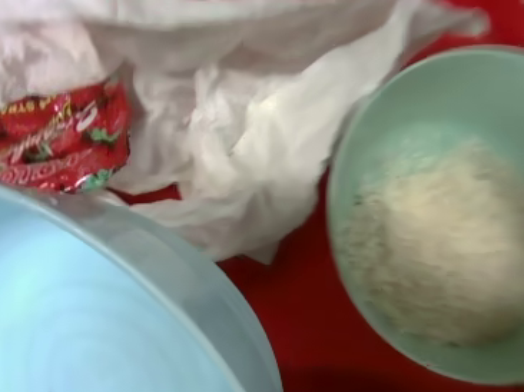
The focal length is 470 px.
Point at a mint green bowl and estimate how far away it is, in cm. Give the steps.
Pixel: (500, 95)
Edge pixels: (492, 47), (492, 382)
Apparent size = 382 - 47 = 335 px
Real size ≈ 12.3 cm
Distance = focal length * real size / apparent size = 470 * 12.3 / 335 = 17.3 cm
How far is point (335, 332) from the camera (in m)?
0.208
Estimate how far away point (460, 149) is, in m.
0.207
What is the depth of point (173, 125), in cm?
18.3
